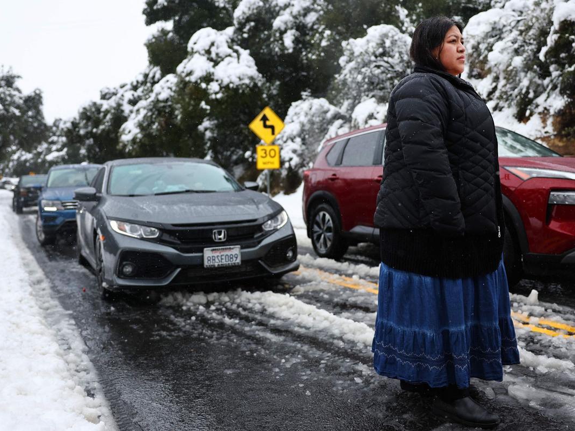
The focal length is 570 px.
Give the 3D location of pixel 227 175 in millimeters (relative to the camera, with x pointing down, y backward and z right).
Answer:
(-496, -7108, -737)

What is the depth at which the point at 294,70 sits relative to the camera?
80.5 feet

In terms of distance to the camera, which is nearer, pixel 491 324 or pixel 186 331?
pixel 491 324

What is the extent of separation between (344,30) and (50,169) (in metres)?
12.7

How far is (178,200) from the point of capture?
5864mm

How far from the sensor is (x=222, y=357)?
12.9ft

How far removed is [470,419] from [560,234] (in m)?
2.30

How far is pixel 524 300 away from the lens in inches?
194

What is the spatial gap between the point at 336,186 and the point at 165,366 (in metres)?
3.85

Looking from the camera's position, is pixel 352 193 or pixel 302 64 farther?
pixel 302 64

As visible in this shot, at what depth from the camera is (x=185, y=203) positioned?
18.9 feet

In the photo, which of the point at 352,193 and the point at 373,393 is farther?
the point at 352,193

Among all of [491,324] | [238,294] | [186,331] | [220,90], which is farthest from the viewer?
[220,90]

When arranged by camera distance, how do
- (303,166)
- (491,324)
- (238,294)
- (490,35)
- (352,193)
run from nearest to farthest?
(491,324), (238,294), (352,193), (490,35), (303,166)

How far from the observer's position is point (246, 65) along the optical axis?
23.2 m

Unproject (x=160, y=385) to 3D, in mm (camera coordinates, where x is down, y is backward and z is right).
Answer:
(1032, -3482, -773)

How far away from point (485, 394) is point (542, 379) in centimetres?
42

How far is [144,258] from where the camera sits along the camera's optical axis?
517 cm

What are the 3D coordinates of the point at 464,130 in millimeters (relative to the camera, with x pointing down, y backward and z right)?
(-390, -2632, 809)

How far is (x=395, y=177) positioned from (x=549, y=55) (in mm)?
9768

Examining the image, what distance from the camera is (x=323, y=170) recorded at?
24.8 ft

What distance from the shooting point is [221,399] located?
323cm

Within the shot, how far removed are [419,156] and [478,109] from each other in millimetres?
410
